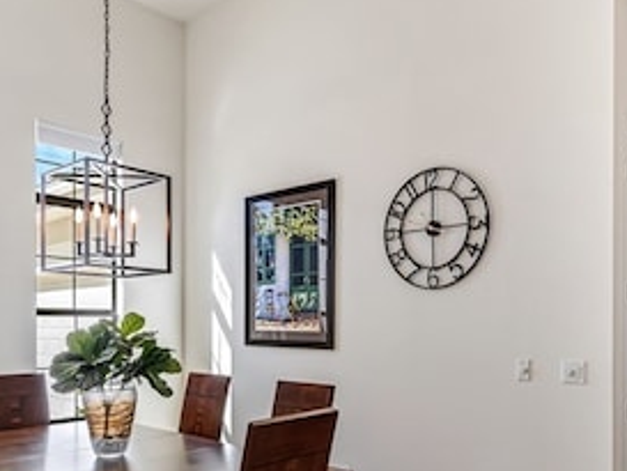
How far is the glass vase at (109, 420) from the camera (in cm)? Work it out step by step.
Opposite edges: (109, 385), (109, 458)
True span ≈ 33.0 cm
Span in the image = 458 - 385 = 73 px
Focal length ≈ 610 px
Depth = focal length · true span / span in the image = 610 · 33.0 / 73 = 275.8 cm
